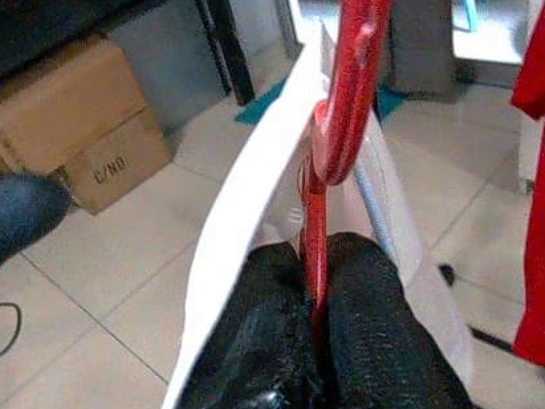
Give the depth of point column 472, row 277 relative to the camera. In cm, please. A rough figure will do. 107 cm.
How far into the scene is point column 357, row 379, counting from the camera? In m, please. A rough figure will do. 0.06 m.
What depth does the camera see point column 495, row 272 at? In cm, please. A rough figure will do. 106 cm.
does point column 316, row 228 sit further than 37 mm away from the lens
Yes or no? Yes.
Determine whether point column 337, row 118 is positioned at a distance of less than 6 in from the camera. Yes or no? Yes.
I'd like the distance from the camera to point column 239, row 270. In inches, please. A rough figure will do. 3 in.
